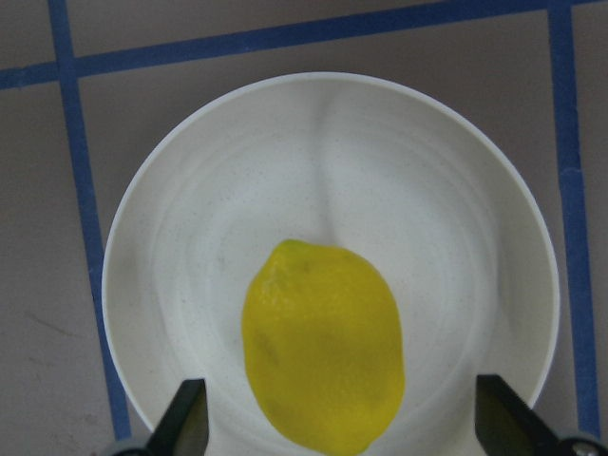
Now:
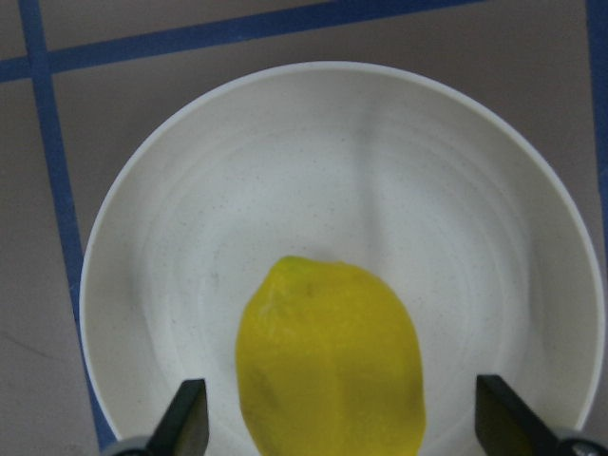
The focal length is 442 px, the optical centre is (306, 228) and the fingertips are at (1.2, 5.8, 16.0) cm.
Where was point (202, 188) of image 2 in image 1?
[212, 182]
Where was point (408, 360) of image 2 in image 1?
[389, 328]
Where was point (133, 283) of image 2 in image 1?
[148, 266]
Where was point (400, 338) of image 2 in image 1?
[383, 309]
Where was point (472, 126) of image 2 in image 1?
[448, 130]
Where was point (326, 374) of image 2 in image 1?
[321, 337]
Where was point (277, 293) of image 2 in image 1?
[279, 269]
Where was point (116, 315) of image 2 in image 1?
[133, 294]
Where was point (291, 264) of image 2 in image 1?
[290, 246]
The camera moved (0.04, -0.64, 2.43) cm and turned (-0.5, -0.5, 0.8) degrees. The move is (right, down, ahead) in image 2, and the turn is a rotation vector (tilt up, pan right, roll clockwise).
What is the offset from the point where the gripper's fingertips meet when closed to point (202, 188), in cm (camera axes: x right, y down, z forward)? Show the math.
In image 1: (212, 182)
Lens distortion: small
With the camera's turn undone = (212, 182) rotated by (0.5, 0.5, -0.8) degrees = (215, 179)
Shift in x = 215 - 202 = 13 px
Pixels from centre = 215 - 306 = -91 px
Depth = (focal length · move right - pixels from centre · move ahead) / shift = (442 · 0.04 - (-91) · 2.43) / 13 = (17.68 - (-221.13)) / 13 = 238.81 / 13 = 18.4 cm
Right of the camera = (x - centre x) · depth / focal length = (202 - 306) · 18.4 / 442 = -4.3 cm
Down from the camera = (y - centre y) · depth / focal length = (188 - 228) · 18.4 / 442 = -1.7 cm
Offset = (right, down, depth) - fingertips = (-4.3, -1.7, 18.4) - (1.2, 5.8, 16.0) = (-5.5, -7.5, 2.4) cm
Between the fingers? no
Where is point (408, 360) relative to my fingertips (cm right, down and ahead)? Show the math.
In image 1: (389, 328)
Lens distortion: small
With the camera's turn undone = (389, 328) rotated by (0.5, 0.5, -0.8) degrees = (394, 323)
Shift in y = 323 - 360 = -37 px
Pixels from centre = 323 - 228 = 95 px
Depth = (focal length · move down - pixels from centre · move ahead) / shift = (442 · (-0.64) - 95 · 2.43) / (-37) = (-282.88 - 230.85) / (-37) = -513.73 / (-37) = 13.9 cm
Right of the camera = (x - centre x) · depth / focal length = (408 - 306) · 13.9 / 442 = 3.2 cm
Down from the camera = (y - centre y) · depth / focal length = (360 - 228) · 13.9 / 442 = 4.2 cm
Offset = (right, down, depth) - fingertips = (3.2, 4.2, 13.9) - (1.2, 5.8, 16.0) = (2.0, -1.6, -2.1) cm
Between the fingers? maybe
